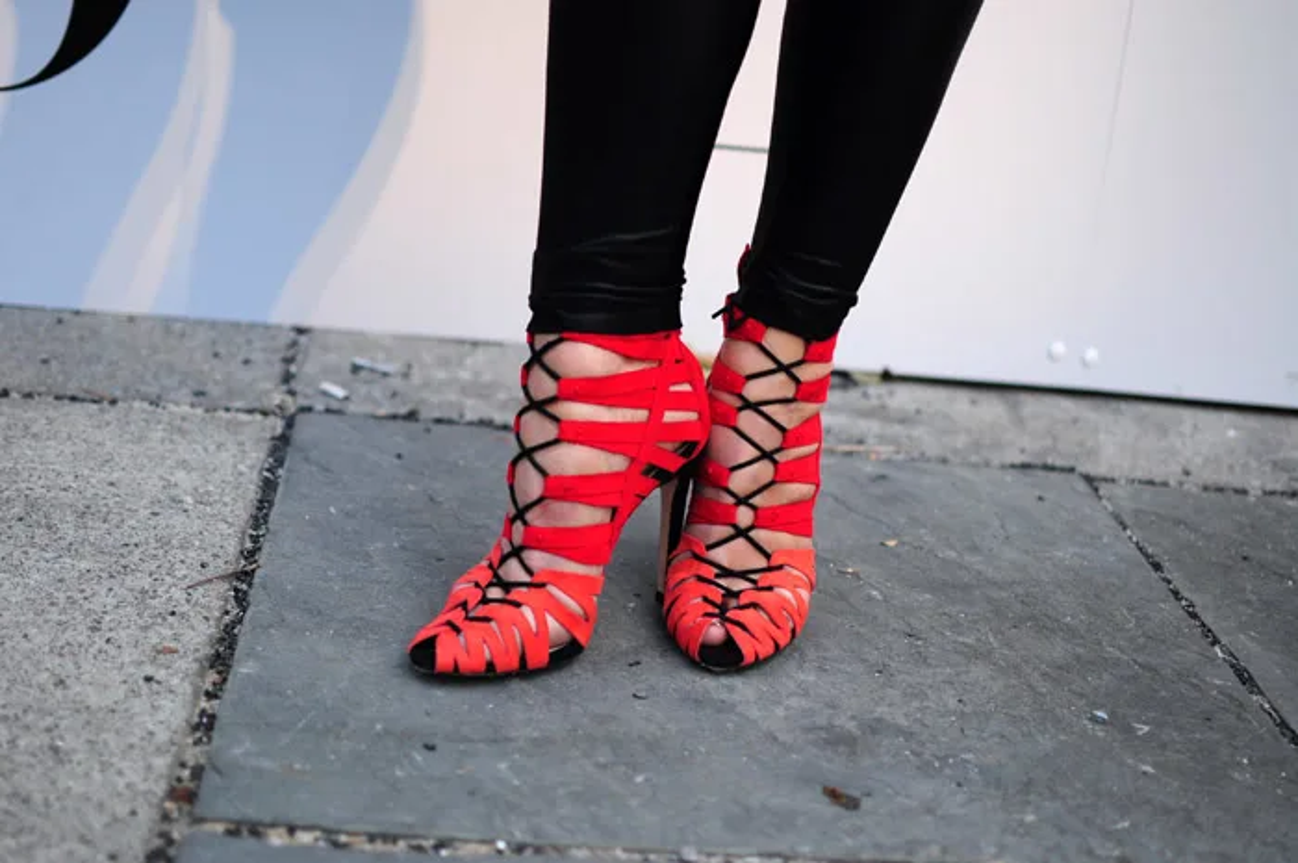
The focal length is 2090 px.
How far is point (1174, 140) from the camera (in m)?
1.71
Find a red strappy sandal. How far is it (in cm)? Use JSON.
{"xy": [785, 572], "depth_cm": 129.8}
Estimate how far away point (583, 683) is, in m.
1.21
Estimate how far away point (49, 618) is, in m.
1.21
